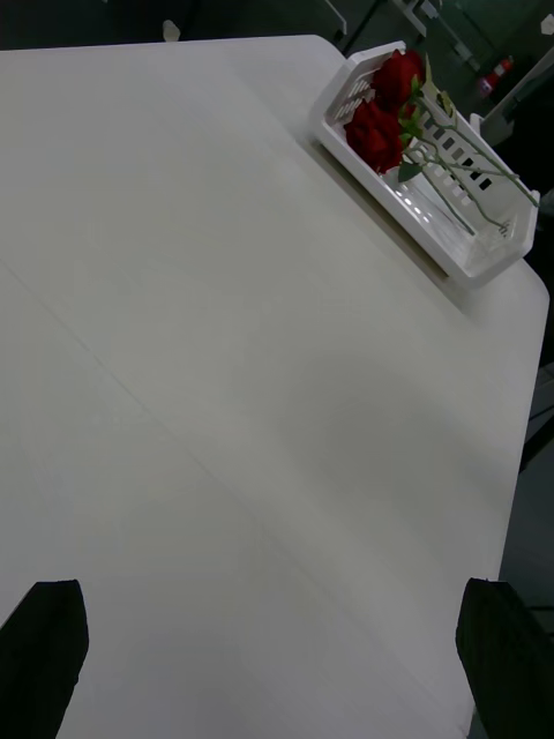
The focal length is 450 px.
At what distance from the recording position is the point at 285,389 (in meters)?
0.429

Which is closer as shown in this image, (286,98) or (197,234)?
(197,234)

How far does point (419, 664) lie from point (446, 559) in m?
0.103

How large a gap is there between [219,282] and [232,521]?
0.227 metres

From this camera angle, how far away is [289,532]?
14.23 inches

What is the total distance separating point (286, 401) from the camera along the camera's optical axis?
0.423 m

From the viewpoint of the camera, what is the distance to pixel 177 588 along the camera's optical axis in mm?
299

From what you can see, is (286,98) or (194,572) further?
(286,98)

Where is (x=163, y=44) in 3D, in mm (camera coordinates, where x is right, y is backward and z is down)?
(-145, -582, -424)

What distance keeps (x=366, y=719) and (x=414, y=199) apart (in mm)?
729

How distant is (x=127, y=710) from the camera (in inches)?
10.05

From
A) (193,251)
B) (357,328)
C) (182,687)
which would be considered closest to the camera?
(182,687)

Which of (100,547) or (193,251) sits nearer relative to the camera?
(100,547)

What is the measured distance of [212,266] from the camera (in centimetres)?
44.9

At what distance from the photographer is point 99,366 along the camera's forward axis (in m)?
0.339

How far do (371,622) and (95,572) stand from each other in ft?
0.731

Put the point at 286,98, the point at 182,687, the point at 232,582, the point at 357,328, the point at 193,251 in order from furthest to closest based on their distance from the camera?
1. the point at 286,98
2. the point at 357,328
3. the point at 193,251
4. the point at 232,582
5. the point at 182,687

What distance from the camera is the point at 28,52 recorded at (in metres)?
0.445

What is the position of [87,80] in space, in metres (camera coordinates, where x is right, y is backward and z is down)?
(-0.198, -0.474, -0.307)

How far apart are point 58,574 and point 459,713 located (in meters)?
0.342

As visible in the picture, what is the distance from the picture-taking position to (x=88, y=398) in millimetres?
324

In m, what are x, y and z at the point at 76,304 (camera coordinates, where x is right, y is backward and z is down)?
(-0.154, -0.352, -0.051)

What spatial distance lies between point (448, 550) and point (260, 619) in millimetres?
224
